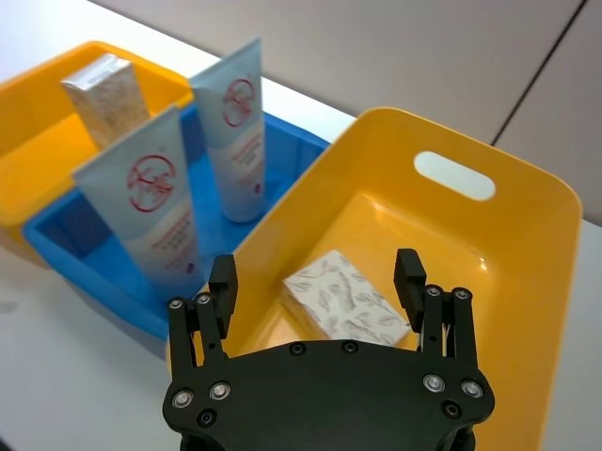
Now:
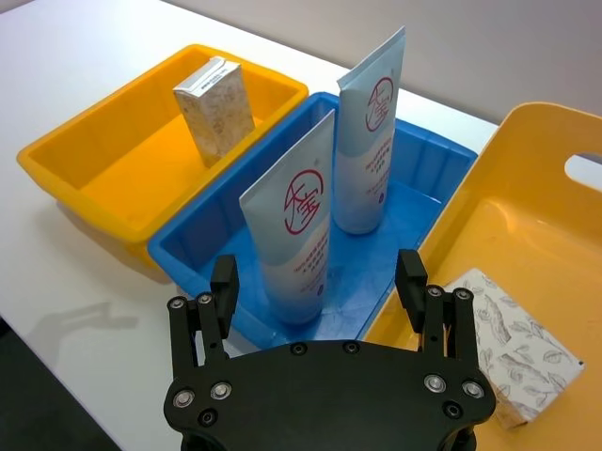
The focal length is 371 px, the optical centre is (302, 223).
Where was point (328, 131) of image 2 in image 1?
[173, 121]
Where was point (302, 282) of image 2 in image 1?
[165, 258]
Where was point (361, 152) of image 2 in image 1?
[225, 145]
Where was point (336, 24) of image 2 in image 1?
[239, 31]
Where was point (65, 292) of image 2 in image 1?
out of view
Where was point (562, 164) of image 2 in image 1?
[412, 162]
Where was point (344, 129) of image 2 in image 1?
[204, 123]
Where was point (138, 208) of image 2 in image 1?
[30, 197]
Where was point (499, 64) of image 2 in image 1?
[374, 75]
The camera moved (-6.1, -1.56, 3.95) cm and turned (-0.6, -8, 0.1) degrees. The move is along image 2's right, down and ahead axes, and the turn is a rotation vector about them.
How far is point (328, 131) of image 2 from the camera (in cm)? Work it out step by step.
In image 1: (173, 121)
Lens distortion: small
Without the rotation = (173, 121) rotated by (0.6, 8, -0.1) degrees = (228, 121)
Shift in x = 228 − 328 = -100 px
Pixels from centre = 228 − 302 = -74 px
Depth = (focal length × move right − pixels from centre × move ahead) ÷ shift = (371 × (-6.1) − (-74) × 3.95) ÷ (-100) = (-2263.1 − (-292.3)) ÷ (-100) = -1970.8 ÷ (-100) = 19.7 cm
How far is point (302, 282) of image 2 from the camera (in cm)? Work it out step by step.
In image 1: (165, 258)
Lens distortion: small
Without the rotation = (165, 258) rotated by (0.6, 8, -0.1) degrees = (221, 253)
Shift in x = 221 − 302 = -81 px
Pixels from centre = 221 − 302 = -81 px
Depth = (focal length × move right − pixels from centre × move ahead) ÷ shift = (371 × (-6.1) − (-81) × 3.95) ÷ (-81) = (-2263.1 − (-319.95)) ÷ (-81) = -1943.15 ÷ (-81) = 24.0 cm
